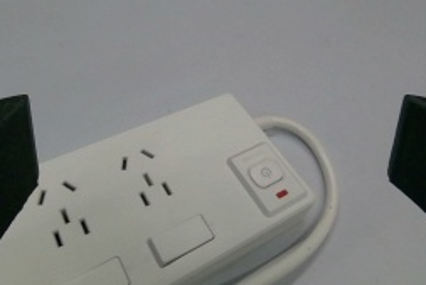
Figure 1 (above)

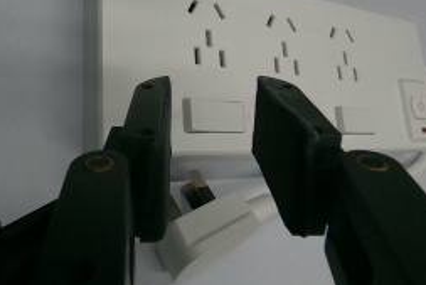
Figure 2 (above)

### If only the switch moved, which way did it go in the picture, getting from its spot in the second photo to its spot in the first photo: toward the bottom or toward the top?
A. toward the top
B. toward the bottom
B. toward the bottom

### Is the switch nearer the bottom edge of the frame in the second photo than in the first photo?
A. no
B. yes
A. no

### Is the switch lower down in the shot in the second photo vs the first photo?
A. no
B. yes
A. no

